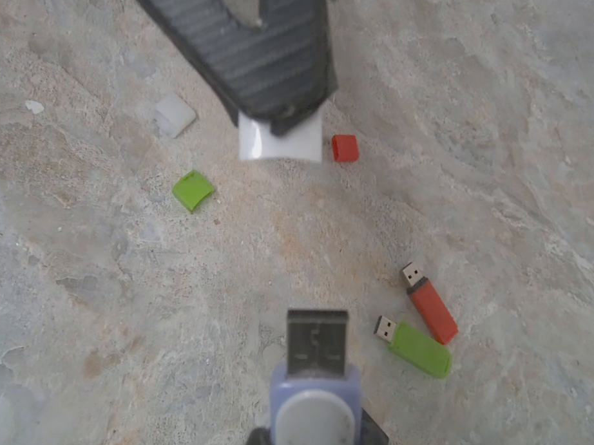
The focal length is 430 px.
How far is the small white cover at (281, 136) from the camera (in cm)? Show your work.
Real span: about 1.6 cm
Edges: (238, 136), (322, 136)
Span in the image = 322 - 238 = 84 px
Distance from the camera = focal length * real span / span in the image = 430 * 1.6 / 84 = 8.2 cm
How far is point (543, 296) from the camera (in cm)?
34.1
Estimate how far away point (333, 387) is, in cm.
8.2
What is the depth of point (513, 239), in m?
0.346
